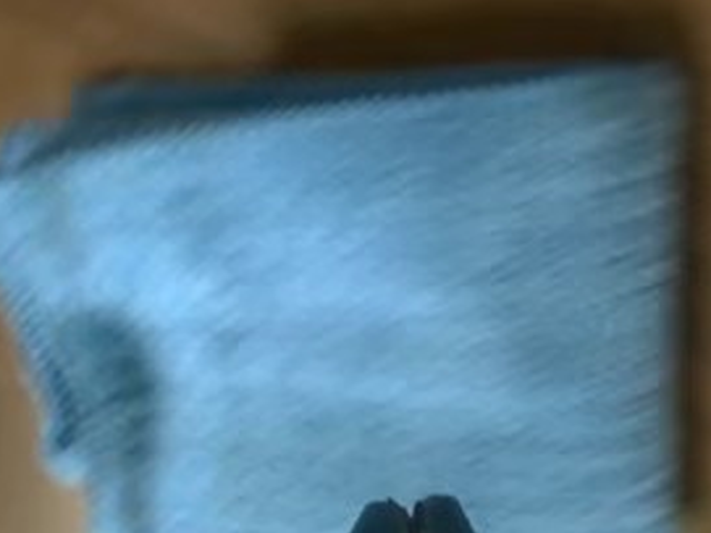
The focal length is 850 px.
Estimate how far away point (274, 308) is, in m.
0.194
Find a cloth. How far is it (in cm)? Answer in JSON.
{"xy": [329, 271], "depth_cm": 18.8}
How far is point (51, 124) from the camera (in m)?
0.202
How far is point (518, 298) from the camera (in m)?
0.184
